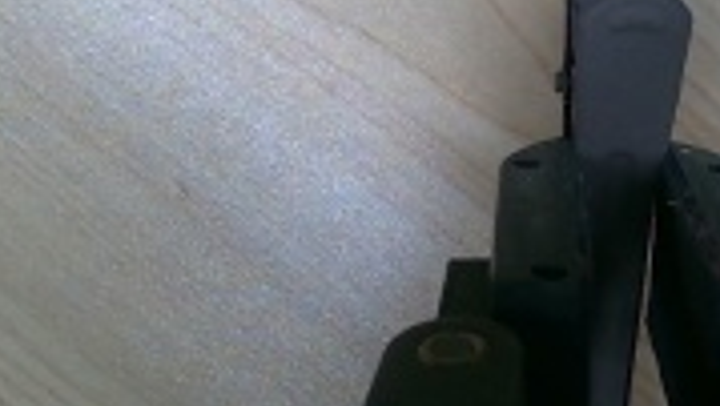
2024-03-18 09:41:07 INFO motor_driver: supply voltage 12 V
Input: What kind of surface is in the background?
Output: A pale, wood-grained surface
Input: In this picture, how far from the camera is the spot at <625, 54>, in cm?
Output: 8.4
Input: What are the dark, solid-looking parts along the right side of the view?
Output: They look like parts of the gripper that the camera is mounted on.
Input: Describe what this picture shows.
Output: A blurry close view of a light surface with wood-like grain and a soft patch of glare, with dark gripper parts at the right.
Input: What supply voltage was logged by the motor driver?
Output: 12 V
